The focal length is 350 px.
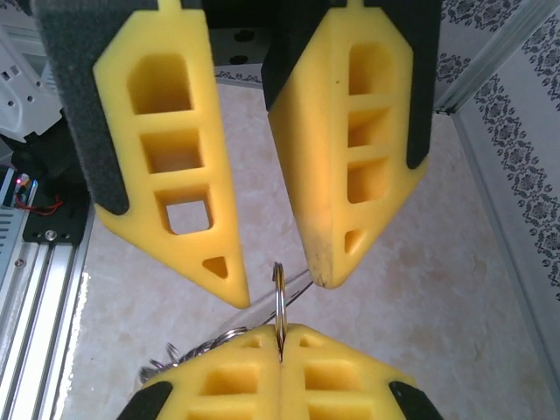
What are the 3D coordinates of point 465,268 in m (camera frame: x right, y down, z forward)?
(0.331, 0.097, 0.609)

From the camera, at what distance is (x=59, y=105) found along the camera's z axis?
38.2 centimetres

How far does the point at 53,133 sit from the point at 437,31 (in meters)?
0.432

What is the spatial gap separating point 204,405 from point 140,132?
0.050m

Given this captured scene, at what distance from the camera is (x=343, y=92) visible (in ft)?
0.236

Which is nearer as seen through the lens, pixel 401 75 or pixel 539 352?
pixel 401 75

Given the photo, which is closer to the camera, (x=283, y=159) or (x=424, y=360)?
(x=283, y=159)

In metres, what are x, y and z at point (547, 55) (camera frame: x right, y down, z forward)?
(0.488, -0.289, 0.622)

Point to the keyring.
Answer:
(279, 293)

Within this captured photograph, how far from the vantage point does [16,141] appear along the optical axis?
373mm

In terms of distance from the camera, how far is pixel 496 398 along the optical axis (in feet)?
1.683

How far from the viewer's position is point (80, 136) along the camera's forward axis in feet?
0.198

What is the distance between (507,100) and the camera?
697 millimetres

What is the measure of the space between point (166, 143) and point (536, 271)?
2.432ft

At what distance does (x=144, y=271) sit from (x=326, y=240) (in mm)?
450

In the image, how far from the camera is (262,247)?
53.8cm

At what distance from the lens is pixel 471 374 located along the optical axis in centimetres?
52.2

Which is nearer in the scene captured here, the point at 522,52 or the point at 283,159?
the point at 283,159
